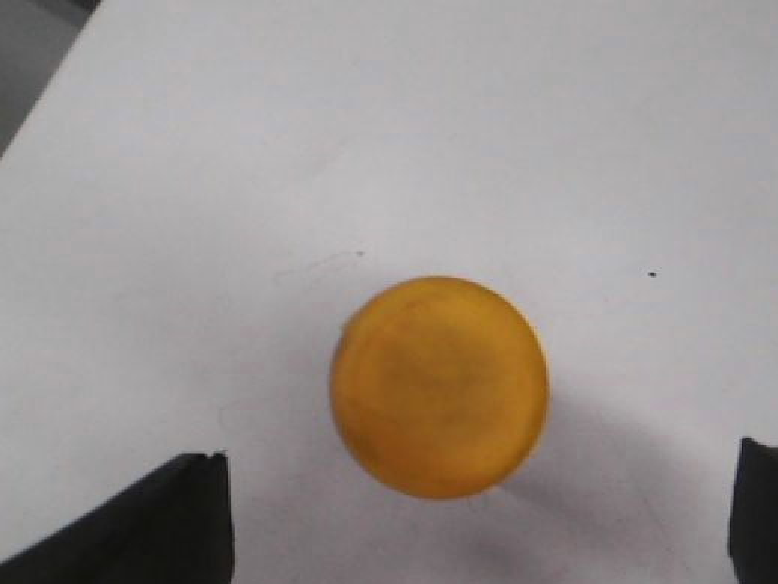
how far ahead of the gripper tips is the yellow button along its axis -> The yellow button is 1.9 cm ahead.
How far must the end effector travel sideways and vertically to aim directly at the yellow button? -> Adjust 0.7 cm left and 2.1 cm up.
